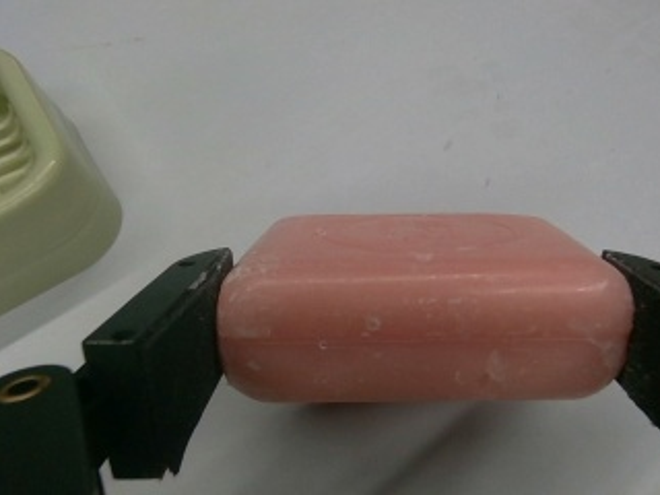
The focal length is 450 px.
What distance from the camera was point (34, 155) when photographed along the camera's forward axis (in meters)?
0.137

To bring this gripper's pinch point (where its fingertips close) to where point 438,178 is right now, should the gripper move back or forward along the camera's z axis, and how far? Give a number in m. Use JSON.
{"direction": "forward", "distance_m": 0.050}

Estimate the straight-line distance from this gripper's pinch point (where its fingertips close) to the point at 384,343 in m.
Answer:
0.042

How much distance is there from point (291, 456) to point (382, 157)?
0.107 meters

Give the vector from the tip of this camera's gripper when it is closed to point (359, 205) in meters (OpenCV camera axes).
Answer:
(-0.009, -0.022, 0.046)

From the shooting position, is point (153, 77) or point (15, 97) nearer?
point (15, 97)

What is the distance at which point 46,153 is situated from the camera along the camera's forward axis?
134mm

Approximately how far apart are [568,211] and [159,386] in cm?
14.1

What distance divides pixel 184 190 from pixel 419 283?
4.69 inches

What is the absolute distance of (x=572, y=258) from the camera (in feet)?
0.245

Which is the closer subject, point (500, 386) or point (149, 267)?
point (500, 386)

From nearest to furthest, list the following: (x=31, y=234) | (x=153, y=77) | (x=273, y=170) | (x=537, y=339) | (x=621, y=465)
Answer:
(x=537, y=339) → (x=621, y=465) → (x=31, y=234) → (x=273, y=170) → (x=153, y=77)

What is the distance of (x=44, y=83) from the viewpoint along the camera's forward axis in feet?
0.667

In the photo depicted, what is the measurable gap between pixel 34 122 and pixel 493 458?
6.43 inches

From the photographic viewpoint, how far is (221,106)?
0.620ft

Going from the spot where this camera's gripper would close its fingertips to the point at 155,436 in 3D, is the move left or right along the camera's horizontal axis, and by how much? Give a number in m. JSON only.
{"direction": "left", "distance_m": 0.045}

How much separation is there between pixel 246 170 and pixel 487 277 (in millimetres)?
118

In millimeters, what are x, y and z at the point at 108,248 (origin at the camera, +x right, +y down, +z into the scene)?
(-73, 0, 154)

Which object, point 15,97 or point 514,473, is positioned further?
point 15,97

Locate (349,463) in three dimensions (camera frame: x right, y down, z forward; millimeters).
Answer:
(5, 56, 116)

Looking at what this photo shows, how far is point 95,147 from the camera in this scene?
0.181 meters

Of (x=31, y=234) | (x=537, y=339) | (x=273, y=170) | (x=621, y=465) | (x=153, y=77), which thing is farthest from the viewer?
(x=153, y=77)

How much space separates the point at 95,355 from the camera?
6.5cm

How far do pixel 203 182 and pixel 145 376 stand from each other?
0.370 feet

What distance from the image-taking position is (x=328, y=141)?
175mm

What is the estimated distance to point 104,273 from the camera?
151 mm

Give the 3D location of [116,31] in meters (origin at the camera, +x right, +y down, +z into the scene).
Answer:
(-0.101, -0.102, 0.221)
